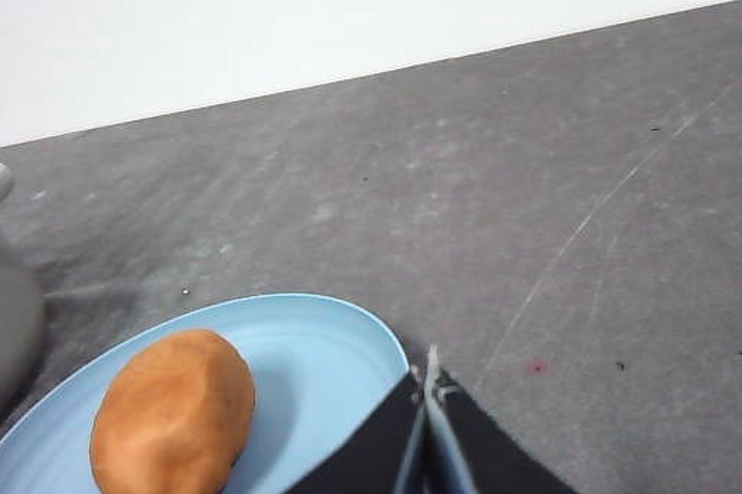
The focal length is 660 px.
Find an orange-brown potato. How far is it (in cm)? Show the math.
Pixel: (170, 431)
Edge pixels: (96, 419), (250, 419)
Size in pixels = 250 - 96 = 154 px
Actual size ~ 6.1 cm
Depth = focal length * actual size / size in pixels = 660 * 6.1 / 154 = 26.1 cm
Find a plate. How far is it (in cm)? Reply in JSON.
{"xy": [323, 358], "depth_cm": 34.1}
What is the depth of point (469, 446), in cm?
9.5
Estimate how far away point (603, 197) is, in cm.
42.1
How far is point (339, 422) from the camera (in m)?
0.303
